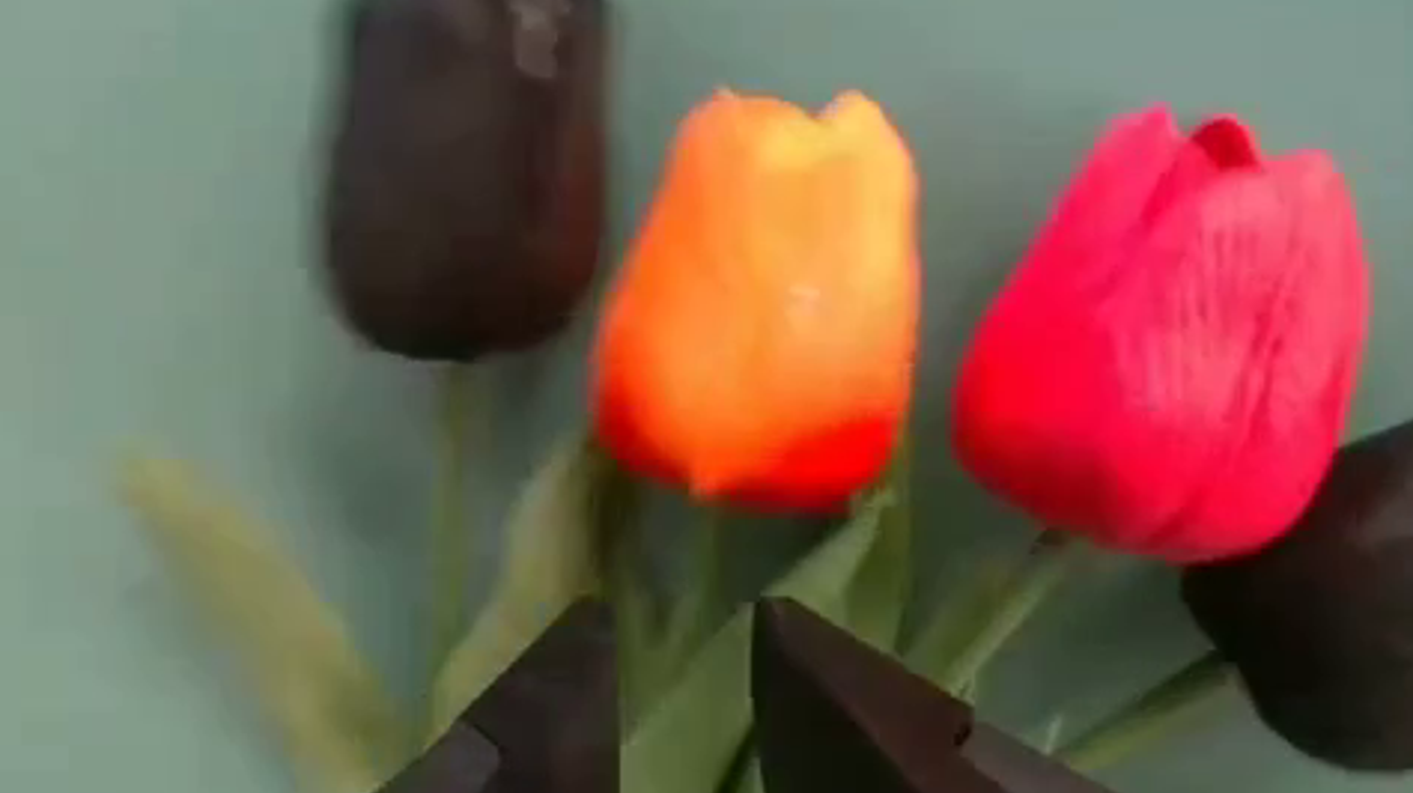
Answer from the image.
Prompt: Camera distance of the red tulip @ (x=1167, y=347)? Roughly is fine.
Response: 9 cm

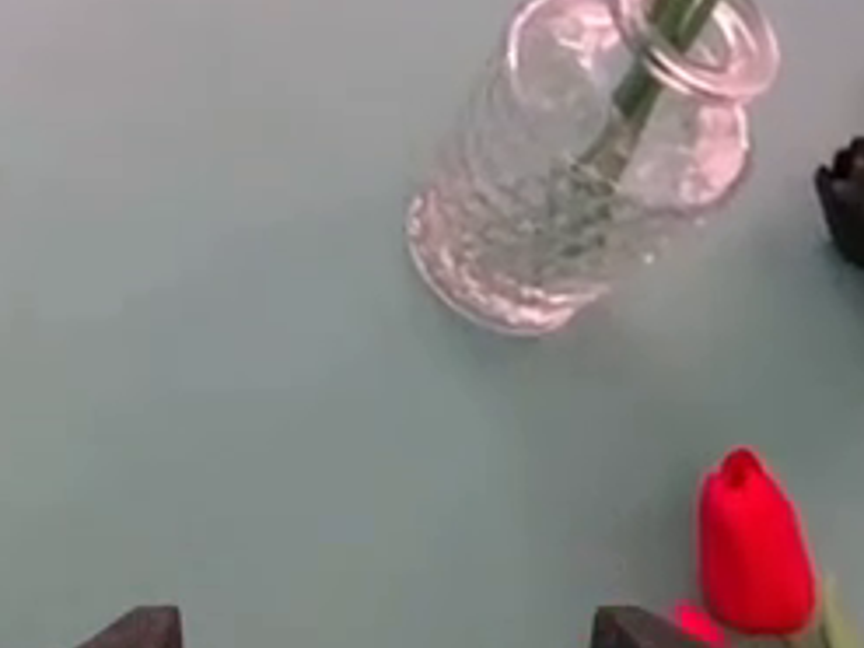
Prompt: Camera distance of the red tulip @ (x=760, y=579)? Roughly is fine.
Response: 30 cm

